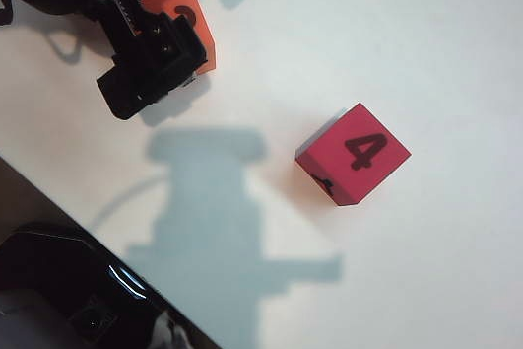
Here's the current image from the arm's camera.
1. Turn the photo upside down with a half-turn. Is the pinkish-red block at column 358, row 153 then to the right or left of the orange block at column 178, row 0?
left
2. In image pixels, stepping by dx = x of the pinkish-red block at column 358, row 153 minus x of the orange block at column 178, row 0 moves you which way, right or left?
right
